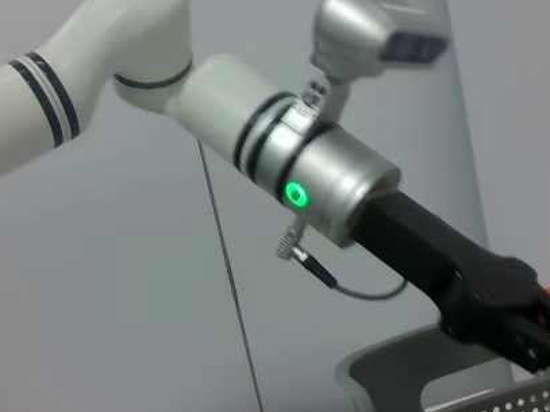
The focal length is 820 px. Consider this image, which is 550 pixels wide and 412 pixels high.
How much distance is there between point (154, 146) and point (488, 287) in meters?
0.434

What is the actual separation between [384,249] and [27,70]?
23.0 cm

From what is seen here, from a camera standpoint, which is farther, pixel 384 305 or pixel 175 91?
pixel 384 305

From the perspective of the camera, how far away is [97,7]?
481 millimetres

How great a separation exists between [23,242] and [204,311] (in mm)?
199

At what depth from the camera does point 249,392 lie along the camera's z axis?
0.888 m

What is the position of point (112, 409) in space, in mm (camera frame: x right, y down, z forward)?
(-171, 215, 855)

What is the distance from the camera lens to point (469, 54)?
2.713 feet

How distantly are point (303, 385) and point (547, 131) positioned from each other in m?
0.372

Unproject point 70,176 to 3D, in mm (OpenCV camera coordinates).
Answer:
(-202, -29, 804)

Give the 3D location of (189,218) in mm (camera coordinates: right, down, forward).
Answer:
(-88, 13, 840)

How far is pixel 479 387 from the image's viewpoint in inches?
37.48

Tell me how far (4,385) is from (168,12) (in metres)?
0.501

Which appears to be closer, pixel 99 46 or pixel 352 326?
pixel 99 46

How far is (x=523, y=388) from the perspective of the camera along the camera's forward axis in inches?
24.16

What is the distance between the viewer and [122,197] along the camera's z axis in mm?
820

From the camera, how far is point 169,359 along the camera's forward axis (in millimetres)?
861

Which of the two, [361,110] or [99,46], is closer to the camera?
[99,46]

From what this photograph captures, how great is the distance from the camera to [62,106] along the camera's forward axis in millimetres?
467

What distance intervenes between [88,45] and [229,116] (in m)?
0.094

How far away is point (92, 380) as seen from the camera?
0.846 meters
